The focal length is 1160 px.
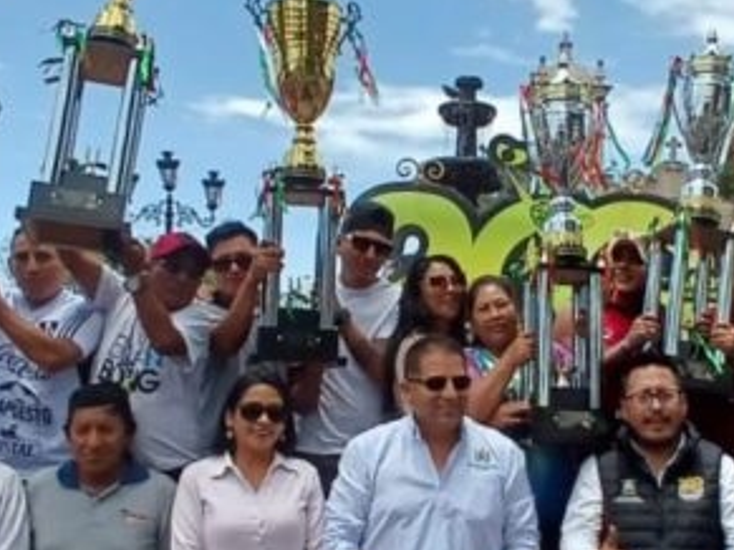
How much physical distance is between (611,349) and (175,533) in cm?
172

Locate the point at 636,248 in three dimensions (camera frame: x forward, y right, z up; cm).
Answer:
(449, 104, 10)

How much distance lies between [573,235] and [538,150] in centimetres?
81

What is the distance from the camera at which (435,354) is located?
360cm

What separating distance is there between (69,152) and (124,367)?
78cm

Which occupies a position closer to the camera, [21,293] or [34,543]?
[34,543]

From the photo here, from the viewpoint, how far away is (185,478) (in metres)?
3.56

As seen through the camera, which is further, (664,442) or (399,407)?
(399,407)

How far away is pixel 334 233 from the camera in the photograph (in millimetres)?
4387

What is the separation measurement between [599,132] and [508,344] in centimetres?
123

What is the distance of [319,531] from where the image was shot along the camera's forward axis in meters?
3.56

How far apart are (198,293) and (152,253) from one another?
31 centimetres

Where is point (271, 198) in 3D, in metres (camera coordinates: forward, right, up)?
(4.31, -0.35, 0.28)

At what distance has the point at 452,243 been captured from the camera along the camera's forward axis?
12.8 metres

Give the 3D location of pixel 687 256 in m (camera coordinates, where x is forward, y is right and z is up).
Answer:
(4.27, 1.17, 0.06)

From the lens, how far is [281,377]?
372 centimetres

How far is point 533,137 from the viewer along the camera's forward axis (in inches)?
194

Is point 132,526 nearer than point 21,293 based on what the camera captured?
Yes

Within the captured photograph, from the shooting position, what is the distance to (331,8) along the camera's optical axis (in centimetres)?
450

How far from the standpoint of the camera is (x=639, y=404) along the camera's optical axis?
3556mm

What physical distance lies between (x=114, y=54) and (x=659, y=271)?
212 cm
